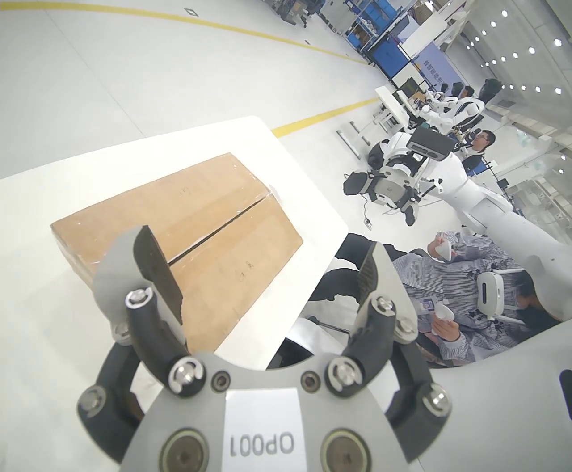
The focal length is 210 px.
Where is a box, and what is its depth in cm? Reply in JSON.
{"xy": [225, 236], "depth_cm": 34.2}
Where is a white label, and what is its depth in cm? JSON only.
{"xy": [262, 438], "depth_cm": 4.8}
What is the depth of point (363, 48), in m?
5.91
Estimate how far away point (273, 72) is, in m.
2.62
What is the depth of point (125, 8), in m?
1.57
